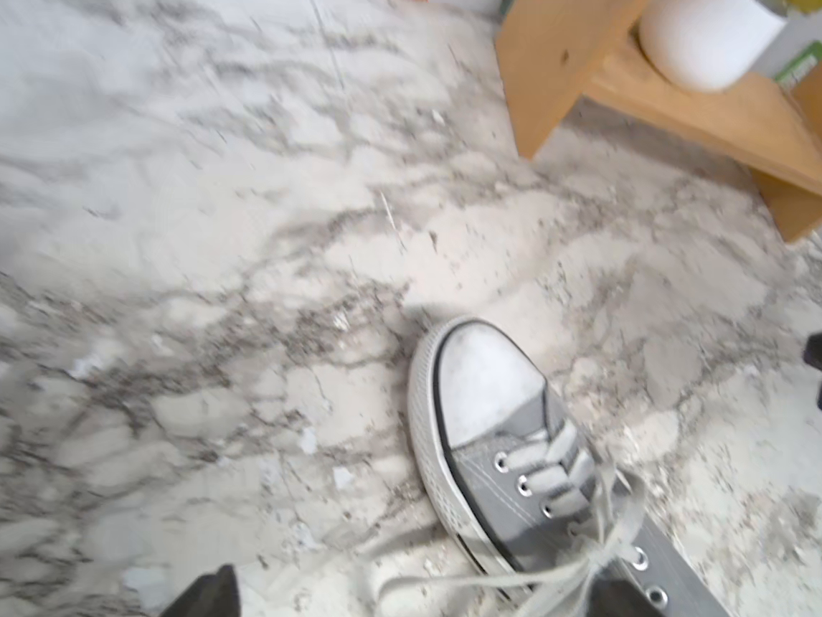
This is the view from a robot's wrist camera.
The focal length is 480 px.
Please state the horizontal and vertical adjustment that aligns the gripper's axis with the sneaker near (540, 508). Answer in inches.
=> right: 2.4 in; down: 3.4 in
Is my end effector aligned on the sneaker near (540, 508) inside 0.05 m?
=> no
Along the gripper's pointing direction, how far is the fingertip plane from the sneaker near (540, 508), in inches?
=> ~4.2 in
